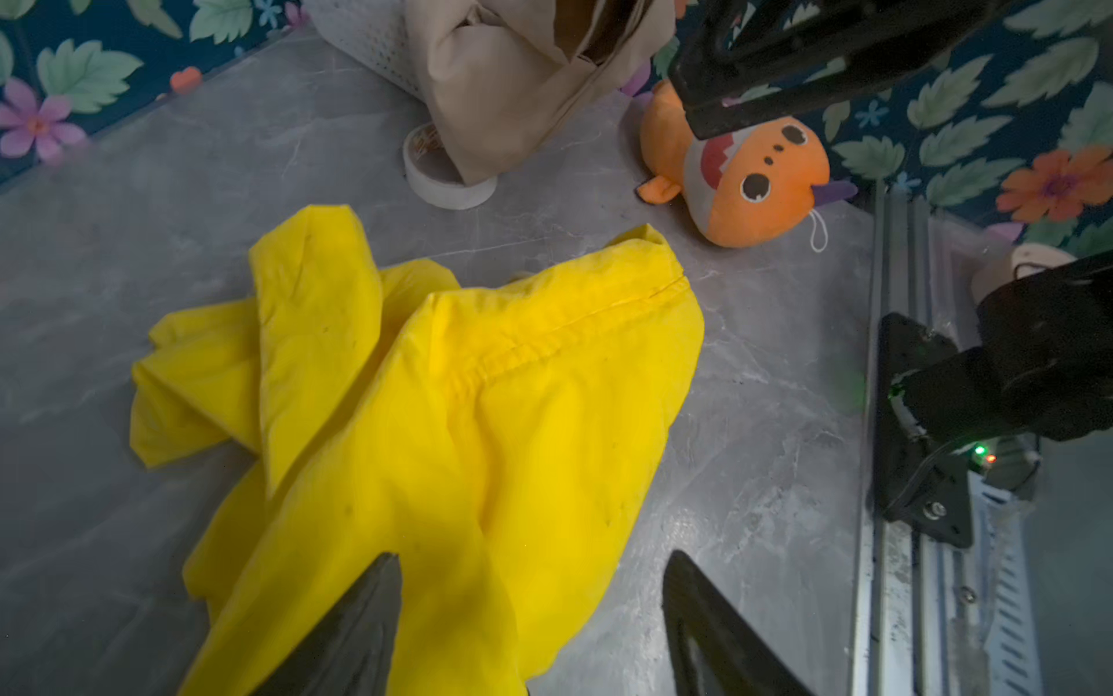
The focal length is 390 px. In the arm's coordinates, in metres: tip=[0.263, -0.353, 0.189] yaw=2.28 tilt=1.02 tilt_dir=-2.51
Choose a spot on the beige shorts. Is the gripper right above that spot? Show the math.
Beige shorts: at (511, 79)
Going straight down, the gripper lands at: (508, 589)
Offset right in the image ≈ -0.006 m
Offset up in the image ≈ 0.297 m
Image right, in the arm's axes = (cos(yaw), sin(yaw)) = (cos(2.28), sin(2.28)) = (-0.651, 0.759)
Image up, in the arm's axes = (-sin(yaw), cos(yaw)) = (-0.759, -0.651)
Move = offset right × image right + offset up × image up = -0.006 × (-0.651, 0.759) + 0.297 × (-0.759, -0.651) = (-0.222, -0.198) m
Goal = tip + move = (0.263, -0.353) + (-0.222, -0.198) = (0.041, -0.551) m
Distance to move = √((-0.222)² + (-0.198)²) = 0.297 m
Lined up (within 0.02 m)? 0.297 ≥ 0.02, so no
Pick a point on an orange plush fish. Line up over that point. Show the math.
Orange plush fish: at (746, 181)
Going straight down, the gripper lands at: (508, 589)
Offset right in the image ≈ 0.207 m
Offset up in the image ≈ 0.294 m
Image right, in the arm's axes = (cos(yaw), sin(yaw)) = (cos(2.28), sin(2.28)) = (-0.651, 0.759)
Image up, in the arm's axes = (-sin(yaw), cos(yaw)) = (-0.759, -0.651)
Move = offset right × image right + offset up × image up = 0.207 × (-0.651, 0.759) + 0.294 × (-0.759, -0.651) = (-0.358, -0.034) m
Goal = tip + move = (0.263, -0.353) + (-0.358, -0.034) = (-0.095, -0.387) m
Distance to move = √((-0.358)² + (-0.034)²) = 0.360 m
Lined up to begin with (within 0.02 m)? 0.360 ≥ 0.02, so no
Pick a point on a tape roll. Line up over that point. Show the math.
Tape roll: at (444, 181)
Going straight down, the gripper lands at: (508, 589)
Offset right in the image ≈ -0.060 m
Offset up in the image ≈ 0.306 m
Image right, in the arm's axes = (cos(yaw), sin(yaw)) = (cos(2.28), sin(2.28)) = (-0.651, 0.759)
Image up, in the arm's axes = (-sin(yaw), cos(yaw)) = (-0.759, -0.651)
Move = offset right × image right + offset up × image up = -0.060 × (-0.651, 0.759) + 0.306 × (-0.759, -0.651) = (-0.193, -0.245) m
Goal = tip + move = (0.263, -0.353) + (-0.193, -0.245) = (0.070, -0.598) m
Distance to move = √((-0.193)² + (-0.245)²) = 0.312 m
Lined up to begin with (within 0.02 m)? 0.312 ≥ 0.02, so no
